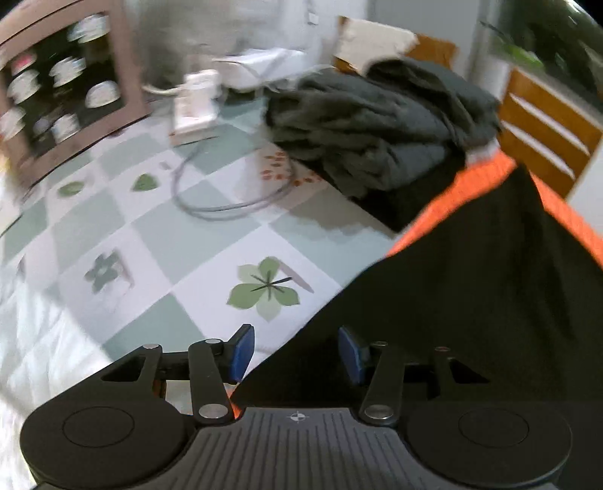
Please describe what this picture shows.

A two-fingered gripper is positioned above a table with a patterned covering, on which lie pieces of fabric, a white electrical device with a cable, and a framed item.

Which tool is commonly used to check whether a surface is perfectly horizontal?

A spirit level.

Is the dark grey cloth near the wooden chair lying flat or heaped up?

The dark grey cloth is heaped up in a pile.

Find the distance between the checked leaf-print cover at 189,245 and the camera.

23.1 centimetres.

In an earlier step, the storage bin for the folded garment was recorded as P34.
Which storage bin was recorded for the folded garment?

Bin P34.

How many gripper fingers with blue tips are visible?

Two gripper fingers with blue tips are visible.

